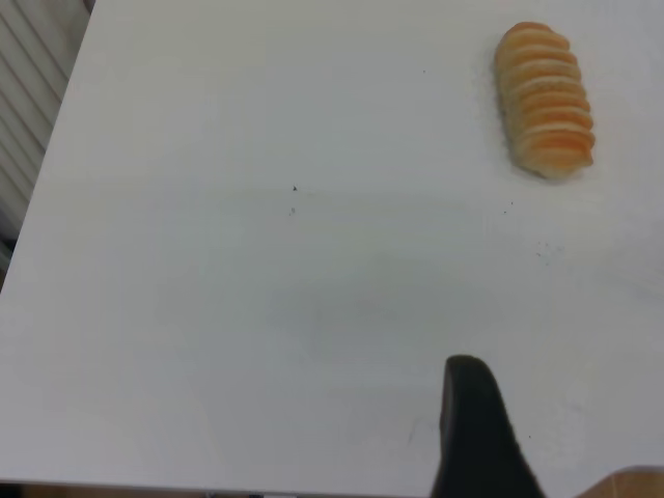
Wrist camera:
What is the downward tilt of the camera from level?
61 degrees
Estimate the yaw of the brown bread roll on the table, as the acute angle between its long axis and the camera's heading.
2 degrees
